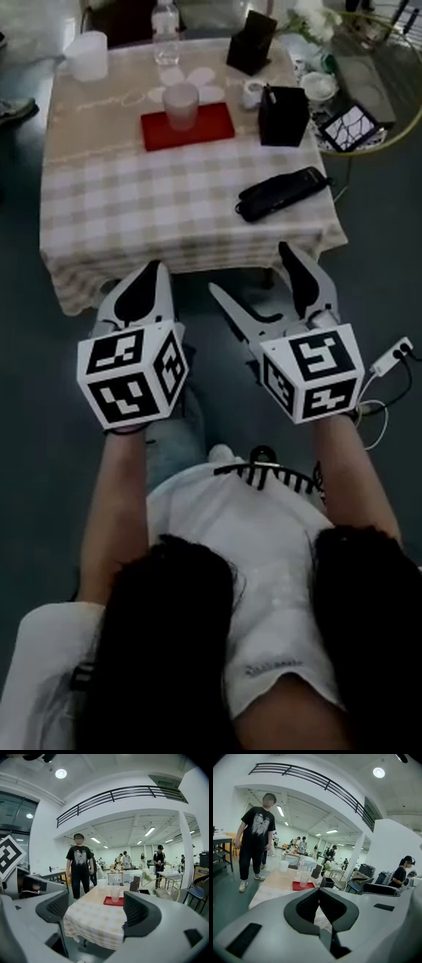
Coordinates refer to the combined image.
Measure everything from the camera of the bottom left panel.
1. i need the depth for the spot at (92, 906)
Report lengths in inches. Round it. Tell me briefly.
Measured from the camera, the spot at (92, 906) is 16 in away.
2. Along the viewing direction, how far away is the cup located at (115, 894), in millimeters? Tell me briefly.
The range from the camera to the cup located at (115, 894) is 446 mm.
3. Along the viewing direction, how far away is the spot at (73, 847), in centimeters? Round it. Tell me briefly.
The spot at (73, 847) is at a depth of 107 cm.
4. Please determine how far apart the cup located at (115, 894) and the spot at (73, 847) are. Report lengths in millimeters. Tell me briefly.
Straight-line distance, the cup located at (115, 894) to the spot at (73, 847): 1041 mm.
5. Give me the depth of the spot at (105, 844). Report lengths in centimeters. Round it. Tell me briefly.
From the lens, the spot at (105, 844) is about 524 cm away.
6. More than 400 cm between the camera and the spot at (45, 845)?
no
